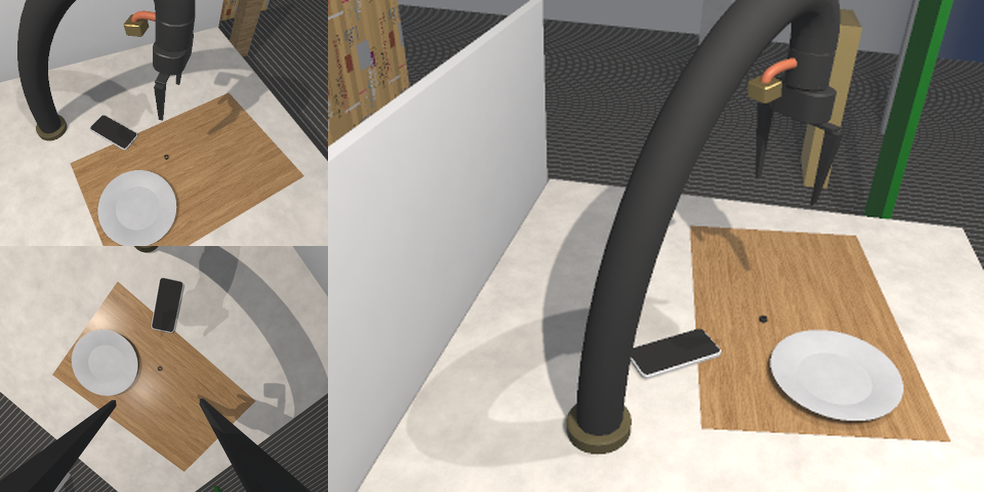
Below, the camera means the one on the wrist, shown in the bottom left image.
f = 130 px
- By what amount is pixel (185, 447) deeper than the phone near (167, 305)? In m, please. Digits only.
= 0.084
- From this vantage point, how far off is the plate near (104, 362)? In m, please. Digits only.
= 0.408
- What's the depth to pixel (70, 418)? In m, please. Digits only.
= 0.446
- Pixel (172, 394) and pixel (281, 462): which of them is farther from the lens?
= pixel (281, 462)
